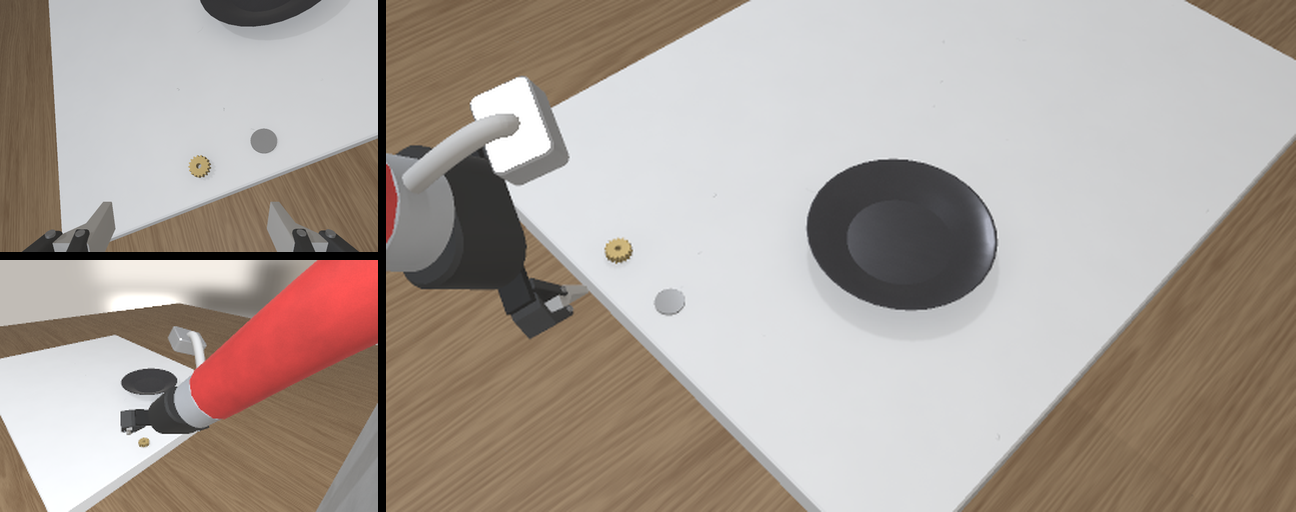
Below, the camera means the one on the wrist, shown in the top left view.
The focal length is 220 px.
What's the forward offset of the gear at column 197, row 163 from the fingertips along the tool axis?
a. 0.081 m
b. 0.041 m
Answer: a. 0.081 m
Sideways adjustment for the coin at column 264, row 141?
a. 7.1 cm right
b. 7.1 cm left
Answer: a. 7.1 cm right
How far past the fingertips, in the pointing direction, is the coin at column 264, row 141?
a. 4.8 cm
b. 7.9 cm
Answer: b. 7.9 cm
